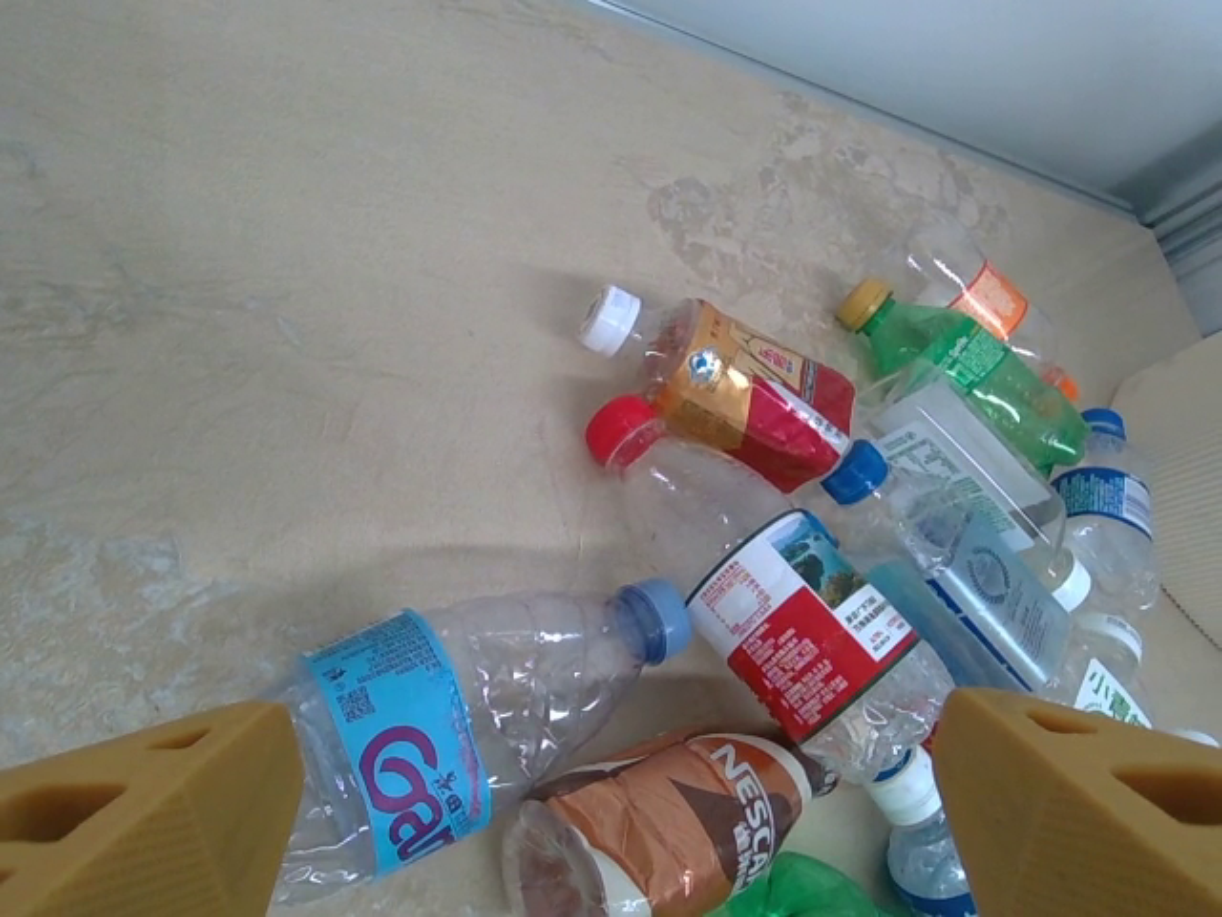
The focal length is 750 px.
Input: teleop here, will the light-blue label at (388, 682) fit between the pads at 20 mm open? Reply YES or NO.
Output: NO
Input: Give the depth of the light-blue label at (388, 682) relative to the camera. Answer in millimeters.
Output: From the lens, the light-blue label at (388, 682) is about 218 mm away.
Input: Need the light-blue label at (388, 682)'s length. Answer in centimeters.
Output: The physical length of the light-blue label at (388, 682) comes to roughly 6.8 cm.
